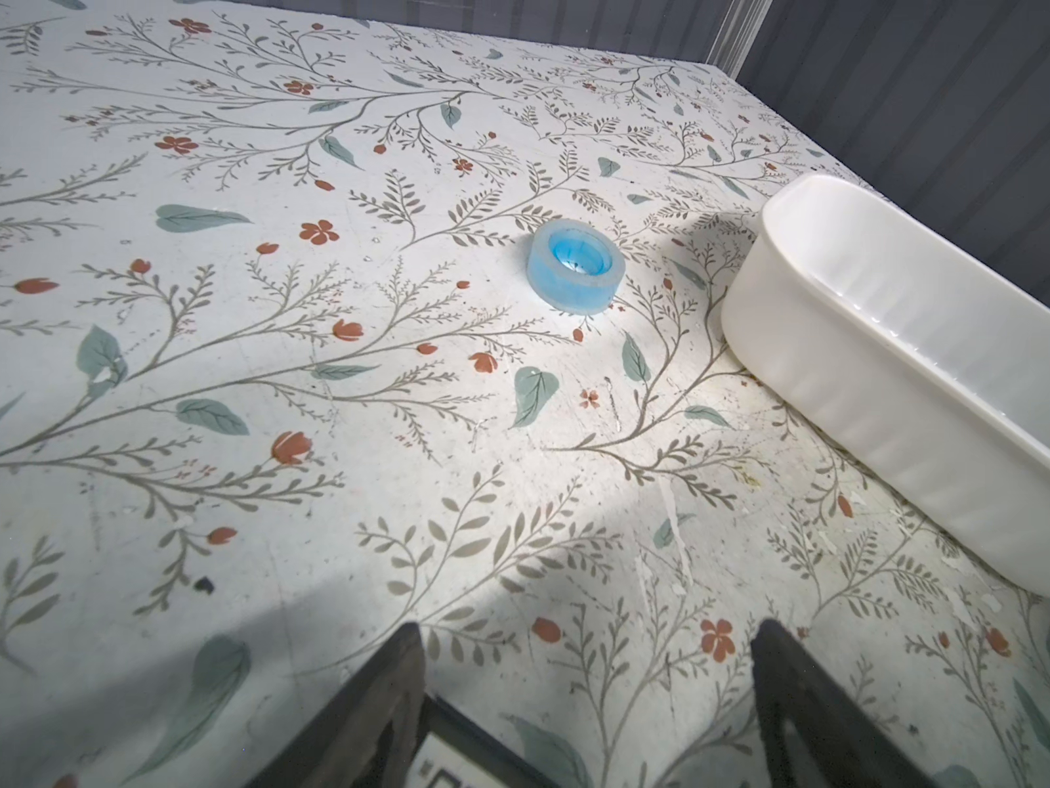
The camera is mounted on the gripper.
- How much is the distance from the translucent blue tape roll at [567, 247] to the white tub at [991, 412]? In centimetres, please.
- Approx. 20 centimetres
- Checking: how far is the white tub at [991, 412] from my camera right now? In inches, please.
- Approx. 7 inches
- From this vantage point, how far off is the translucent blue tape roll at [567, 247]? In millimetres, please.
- Approx. 242 millimetres
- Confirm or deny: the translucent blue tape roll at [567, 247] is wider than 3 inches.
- No
